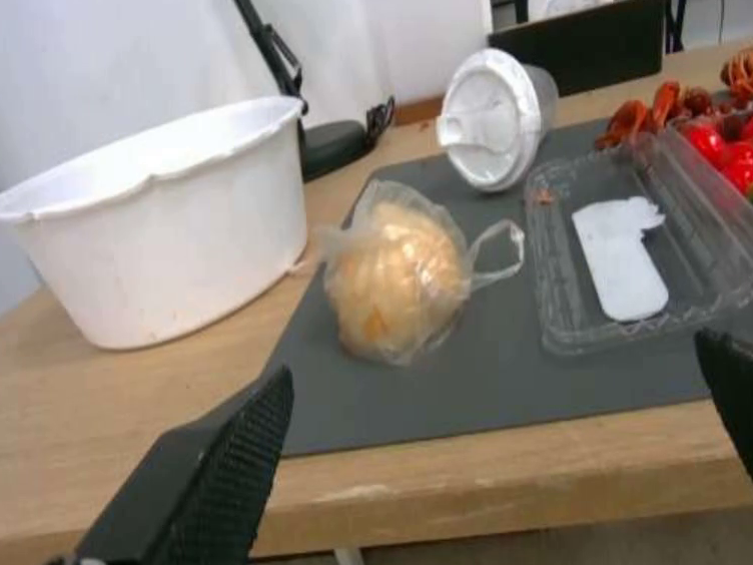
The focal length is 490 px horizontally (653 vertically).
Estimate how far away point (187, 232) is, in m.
0.334
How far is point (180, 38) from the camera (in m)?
0.786
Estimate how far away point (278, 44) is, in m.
0.659
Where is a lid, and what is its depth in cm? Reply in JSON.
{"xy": [489, 122], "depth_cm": 41.1}
